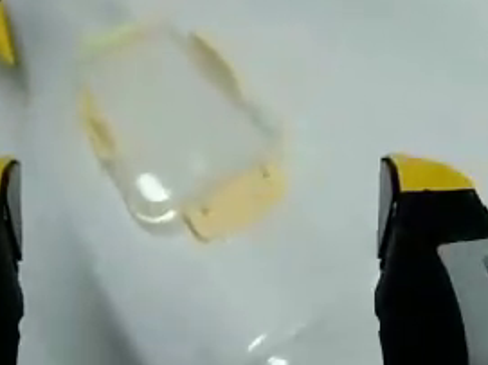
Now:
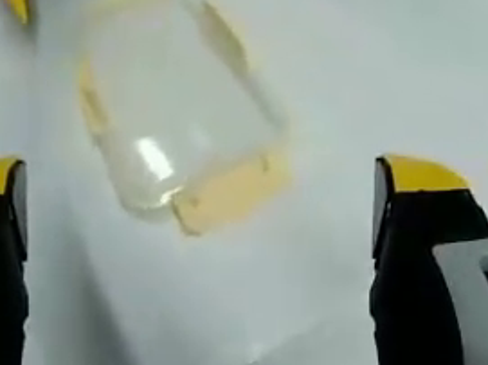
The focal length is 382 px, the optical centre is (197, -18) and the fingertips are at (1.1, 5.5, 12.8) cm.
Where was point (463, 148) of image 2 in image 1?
[457, 146]
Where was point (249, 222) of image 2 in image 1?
[255, 225]
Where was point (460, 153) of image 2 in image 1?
[457, 153]
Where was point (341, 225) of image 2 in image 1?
[343, 225]
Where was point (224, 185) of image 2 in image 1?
[230, 193]
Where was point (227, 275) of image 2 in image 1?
[240, 275]
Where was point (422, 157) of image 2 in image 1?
[427, 157]
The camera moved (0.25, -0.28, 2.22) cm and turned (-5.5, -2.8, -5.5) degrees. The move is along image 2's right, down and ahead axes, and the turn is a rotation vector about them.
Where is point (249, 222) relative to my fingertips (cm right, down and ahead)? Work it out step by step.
Match in image 1: (255, 225)
Lens distortion: too large to triangulate
Estimated depth ≈ 17.0 cm
Right of the camera ≈ 2.7 cm
Down from the camera ≈ 12.5 cm
Offset = (right, down, depth) - fingertips = (2.7, 12.5, 17.0) - (1.1, 5.5, 12.8) = (1.6, 7.0, 4.2) cm
Would closing now pinch that exact spot? no
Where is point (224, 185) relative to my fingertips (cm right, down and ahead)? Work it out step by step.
Match in image 1: (230, 193)
Lens distortion: too large to triangulate
Estimated depth ≈ 18.9 cm
Right of the camera ≈ 1.5 cm
Down from the camera ≈ 11.2 cm
Offset = (right, down, depth) - fingertips = (1.5, 11.2, 18.9) - (1.1, 5.5, 12.8) = (0.4, 5.7, 6.1) cm
Would closing now pinch that exact spot? no
